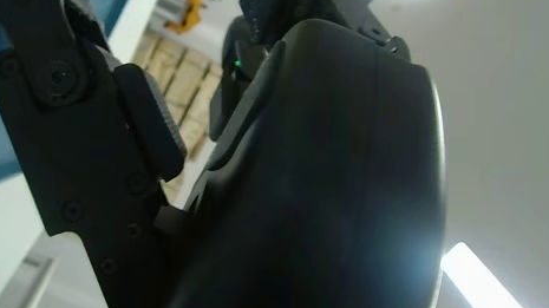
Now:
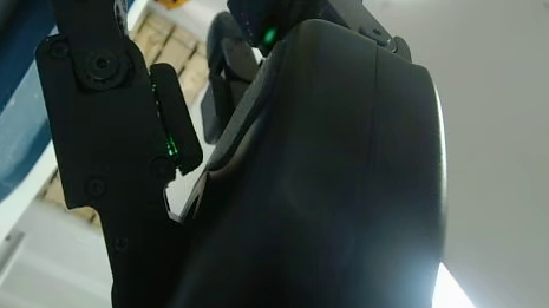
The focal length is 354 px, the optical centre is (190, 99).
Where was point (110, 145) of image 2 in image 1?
moved
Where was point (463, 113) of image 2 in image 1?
[487, 109]
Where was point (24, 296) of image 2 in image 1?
out of view
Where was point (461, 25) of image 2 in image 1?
[473, 21]
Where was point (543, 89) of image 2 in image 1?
out of view
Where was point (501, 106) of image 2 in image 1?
[525, 99]
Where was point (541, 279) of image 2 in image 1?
out of view
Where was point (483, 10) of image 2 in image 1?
[494, 3]
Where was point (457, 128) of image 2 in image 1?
[482, 125]
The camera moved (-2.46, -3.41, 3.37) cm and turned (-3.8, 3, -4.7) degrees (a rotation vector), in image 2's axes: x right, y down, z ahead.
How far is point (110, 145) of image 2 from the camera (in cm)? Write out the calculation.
Same point in image 1: it moved, so can't triangulate
Depth ~ 7.4 cm
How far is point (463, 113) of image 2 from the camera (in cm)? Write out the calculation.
Same point in image 1: (487, 109)
Lens distortion: small
With the camera's turn undone = (487, 109) rotated by (3.8, -3, 4.7) degrees = (455, 108)
Parallax in x = 455 - 463 = -8 px, too small to triangulate
Depth ~ 263.1 cm
